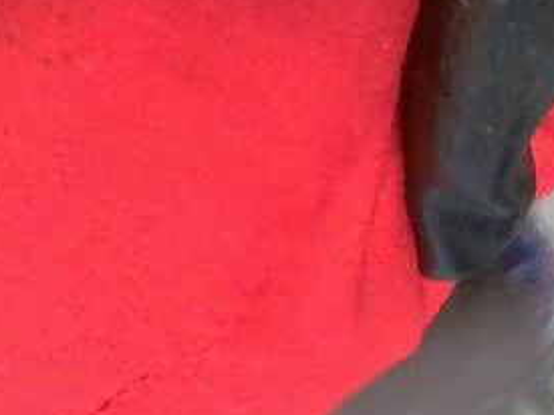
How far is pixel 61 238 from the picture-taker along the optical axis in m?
0.063

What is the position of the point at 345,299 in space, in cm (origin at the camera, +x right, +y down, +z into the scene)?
(0.7, 0.9, 7.7)

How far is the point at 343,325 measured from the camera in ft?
0.261

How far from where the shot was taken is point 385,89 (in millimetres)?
64

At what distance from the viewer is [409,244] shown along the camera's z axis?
8.3 cm

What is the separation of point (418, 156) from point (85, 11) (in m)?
0.031

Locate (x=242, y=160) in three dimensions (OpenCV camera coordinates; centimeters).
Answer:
(-0.3, -0.4, 6.3)

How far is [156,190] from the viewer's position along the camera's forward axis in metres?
0.063

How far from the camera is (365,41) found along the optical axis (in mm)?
61

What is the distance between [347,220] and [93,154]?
0.023 m

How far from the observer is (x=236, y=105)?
61 mm

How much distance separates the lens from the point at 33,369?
68 millimetres

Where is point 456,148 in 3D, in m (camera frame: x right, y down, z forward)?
(0.015, -0.005, 0.069)

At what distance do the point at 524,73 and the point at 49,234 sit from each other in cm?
4.0

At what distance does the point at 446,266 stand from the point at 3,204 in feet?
0.161

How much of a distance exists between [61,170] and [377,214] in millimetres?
29

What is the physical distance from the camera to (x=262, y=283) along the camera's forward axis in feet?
0.226
